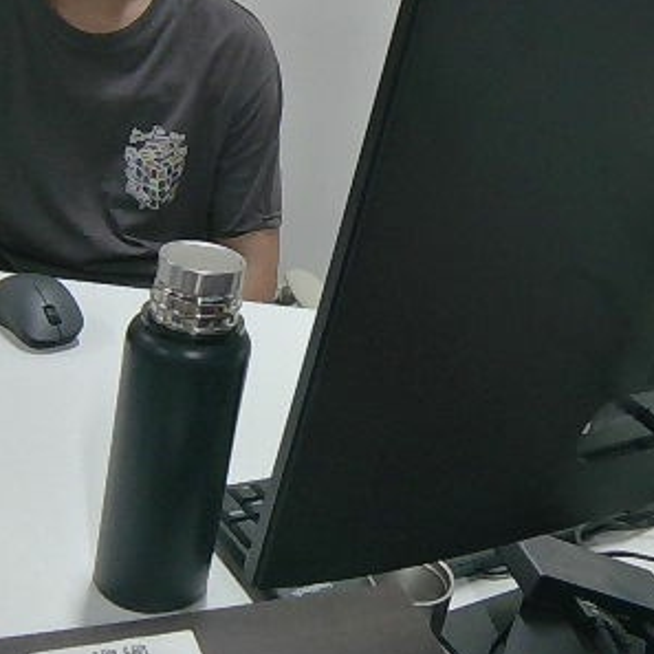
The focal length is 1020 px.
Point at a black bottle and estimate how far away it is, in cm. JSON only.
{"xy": [186, 342], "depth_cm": 56.5}
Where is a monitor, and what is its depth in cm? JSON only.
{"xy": [633, 117], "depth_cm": 43.9}
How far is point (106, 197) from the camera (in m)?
1.22
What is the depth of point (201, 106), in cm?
121.7
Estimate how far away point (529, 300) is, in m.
0.46
